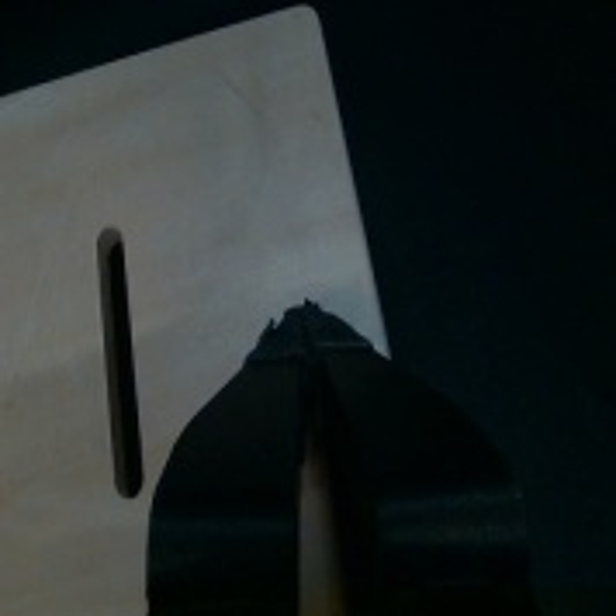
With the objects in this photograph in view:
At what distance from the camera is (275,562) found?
0.07 metres

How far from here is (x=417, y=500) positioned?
0.07 meters

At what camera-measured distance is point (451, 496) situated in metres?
0.07

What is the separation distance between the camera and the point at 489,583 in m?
0.07

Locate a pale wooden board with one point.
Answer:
[112, 285]

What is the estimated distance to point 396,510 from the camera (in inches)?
2.92

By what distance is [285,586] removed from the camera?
0.238 ft
